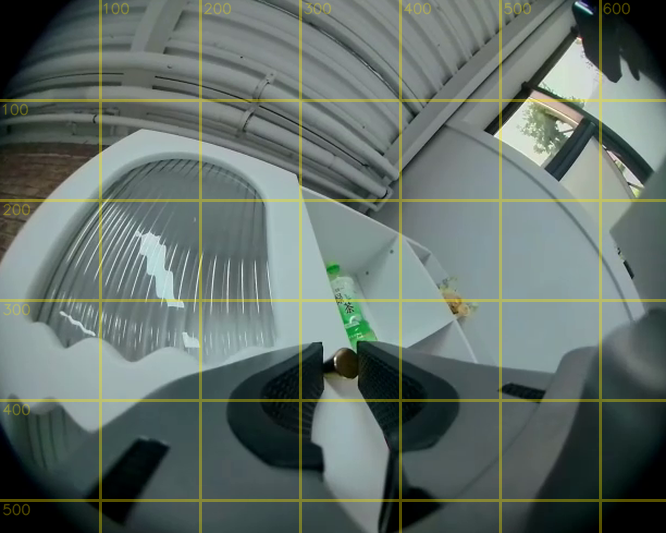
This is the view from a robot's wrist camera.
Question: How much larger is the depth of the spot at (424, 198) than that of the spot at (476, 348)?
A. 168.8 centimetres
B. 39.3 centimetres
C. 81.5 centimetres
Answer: B

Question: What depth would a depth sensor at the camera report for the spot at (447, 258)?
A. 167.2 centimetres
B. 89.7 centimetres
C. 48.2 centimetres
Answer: B

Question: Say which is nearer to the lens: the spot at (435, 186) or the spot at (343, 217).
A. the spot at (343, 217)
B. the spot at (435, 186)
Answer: A

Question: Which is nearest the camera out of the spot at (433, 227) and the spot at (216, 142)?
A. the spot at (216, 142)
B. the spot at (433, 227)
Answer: A

